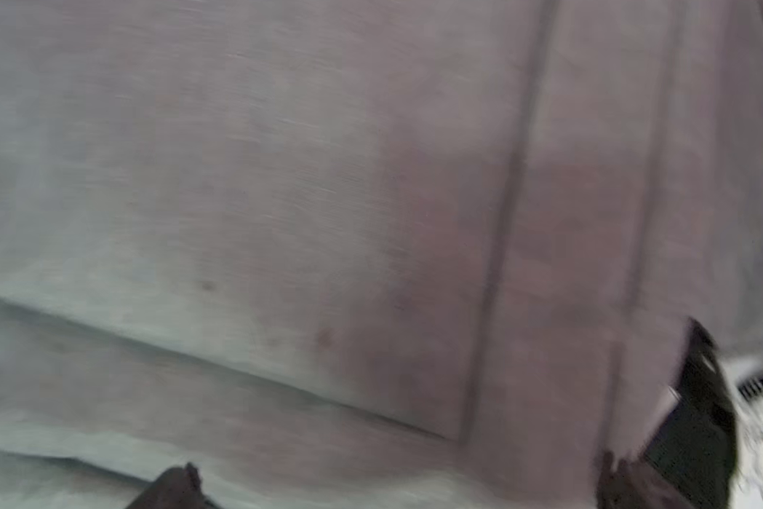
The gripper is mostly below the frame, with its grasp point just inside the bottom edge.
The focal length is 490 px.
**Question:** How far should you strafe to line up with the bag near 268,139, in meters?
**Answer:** left: 0.037

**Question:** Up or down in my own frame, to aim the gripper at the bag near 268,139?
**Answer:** up

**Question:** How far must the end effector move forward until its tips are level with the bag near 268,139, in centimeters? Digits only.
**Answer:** 6.3

